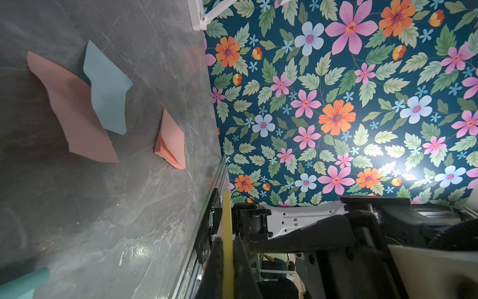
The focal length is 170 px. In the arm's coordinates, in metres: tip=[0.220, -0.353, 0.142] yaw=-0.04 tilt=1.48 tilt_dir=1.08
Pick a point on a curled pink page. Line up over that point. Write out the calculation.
Curled pink page: at (87, 136)
Where the gripper would land: (49, 252)
Offset right in the picture ≈ -0.022 m (measured in the arm's xy plane; from this camera angle, the point appears right of the landing spot)
Offset up in the picture ≈ 0.082 m
Picture right, in the arm's axes = (cos(yaw), sin(yaw)) = (cos(-0.04), sin(-0.04)) = (0.999, -0.040)
Picture up, in the arm's axes = (-sin(yaw), cos(yaw)) = (0.040, 0.999)
Move = offset right · picture right + offset up · picture up = -0.022 · (0.999, -0.040) + 0.082 · (0.040, 0.999) = (-0.019, 0.083) m
Goal = tip + move = (0.220, -0.353) + (-0.019, 0.083) = (0.201, -0.270) m
Distance to move = √((-0.019)² + 0.083²) = 0.085 m
Already lined up (within 0.02 m)? 0.085 ≥ 0.02, so no
